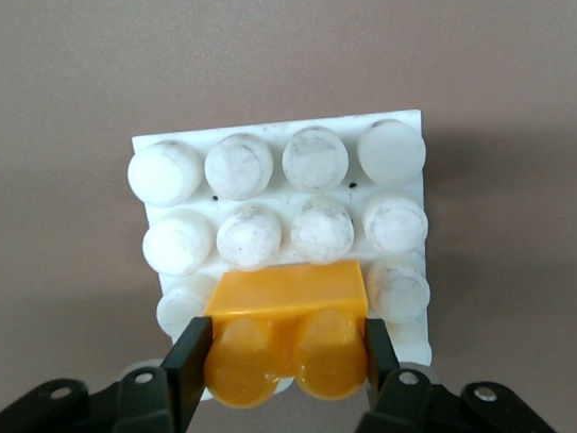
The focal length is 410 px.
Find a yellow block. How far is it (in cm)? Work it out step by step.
Pixel: (287, 319)
Endpoints: (213, 341), (362, 327)
Size in pixels = √((362 − 213)² + (341 − 327)²) = 150 px
Real size ≈ 5.4 cm
Distance = focal length × real size ÷ size in pixels = 410 × 5.4 ÷ 150 = 14.8 cm
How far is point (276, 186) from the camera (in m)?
0.182
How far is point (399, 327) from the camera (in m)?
0.187
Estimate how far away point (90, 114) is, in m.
0.186
